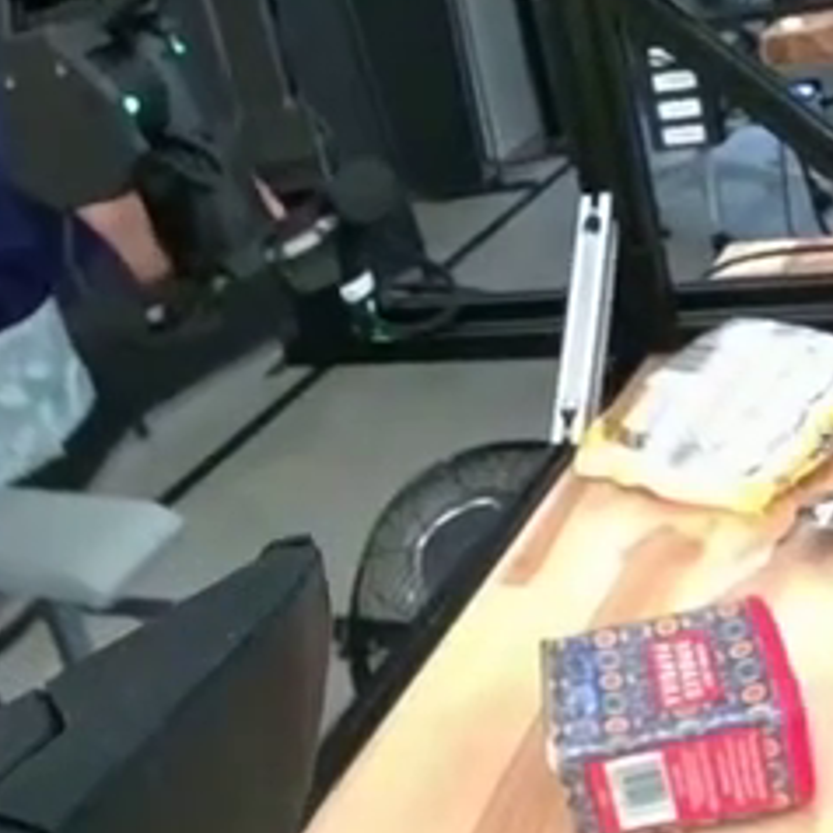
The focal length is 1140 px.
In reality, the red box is 0.08 m wide.
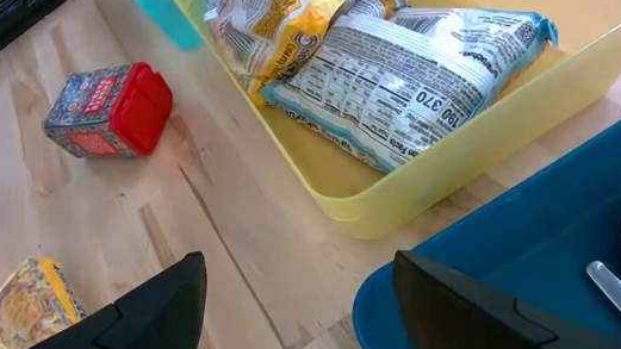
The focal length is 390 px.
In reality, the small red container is 0.10 m wide.
